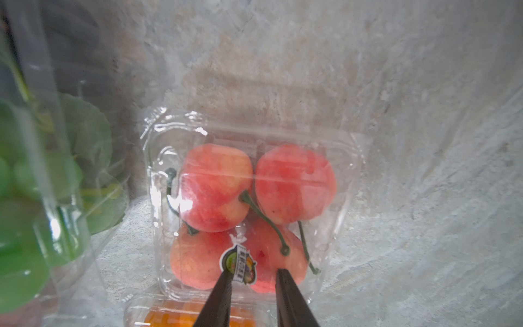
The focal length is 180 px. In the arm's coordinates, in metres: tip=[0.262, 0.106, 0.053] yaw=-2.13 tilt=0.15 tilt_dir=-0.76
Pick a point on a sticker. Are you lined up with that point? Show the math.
Sticker: pixel (239, 264)
Going straight down, the gripper lands at: (254, 271)
Error right in the picture ~ -0.008 m
Error up in the picture ~ 0.005 m
Picture right, in the arm's axes = (cos(yaw), sin(yaw)) = (cos(-2.13), sin(-2.13)) = (-0.531, -0.848)
Picture up, in the arm's axes = (-sin(yaw), cos(yaw)) = (0.848, -0.531)
Move = error right * picture right + error up * picture up = -0.008 * (-0.531, -0.848) + 0.005 * (0.848, -0.531) = (0.008, 0.004) m
Goal = tip + move = (0.262, 0.106) + (0.008, 0.004) = (0.270, 0.110) m
Distance to move = sqrt(0.008**2 + 0.004**2) = 0.009 m
Lined up (within 0.02 m)? 0.009 < 0.02, so yes
